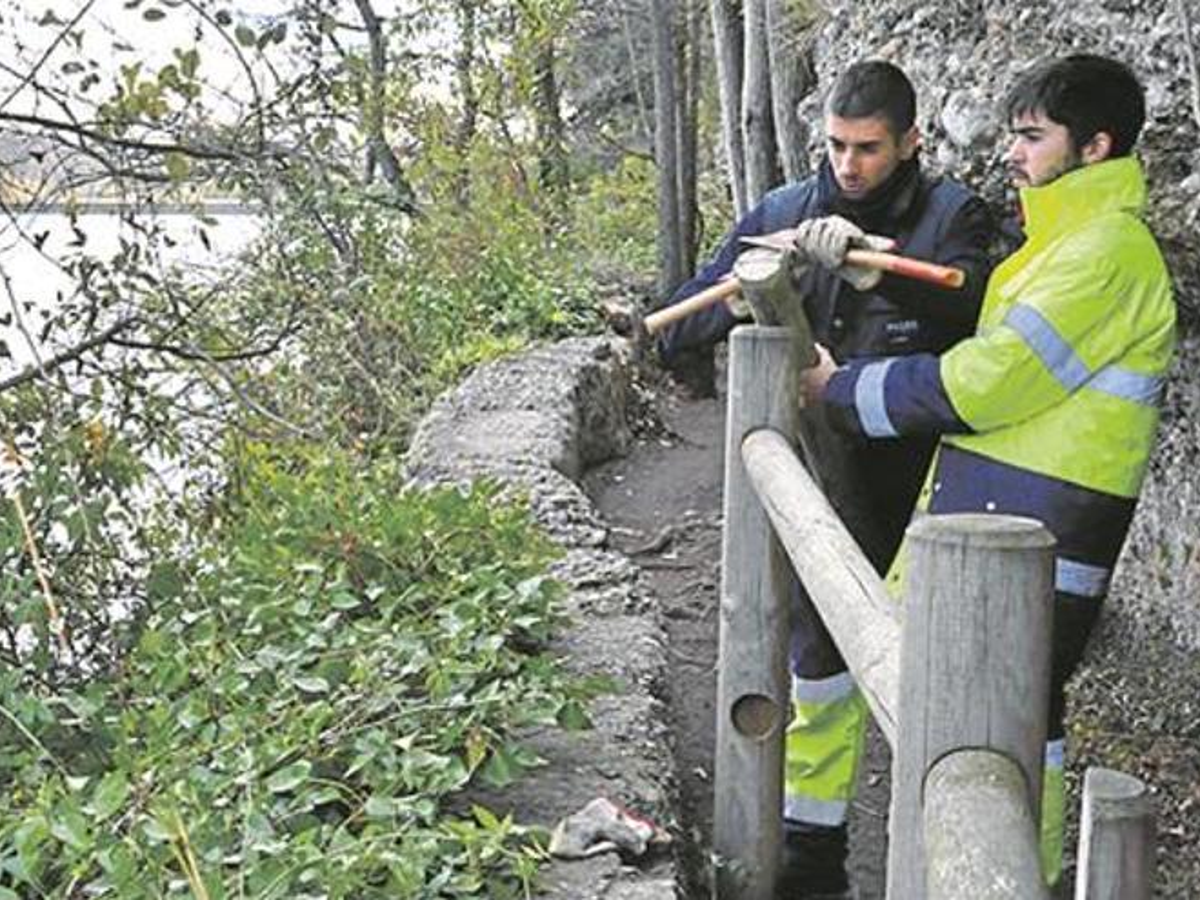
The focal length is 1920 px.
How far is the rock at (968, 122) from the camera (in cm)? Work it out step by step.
Edge pixels: (938, 118), (997, 118)
True size ≈ 24.2 cm
Apparent size = 997 − 938 = 59 px
Depth = focal length × true size ÷ apparent size = 1920 × 24.2 ÷ 59 = 787.5 cm
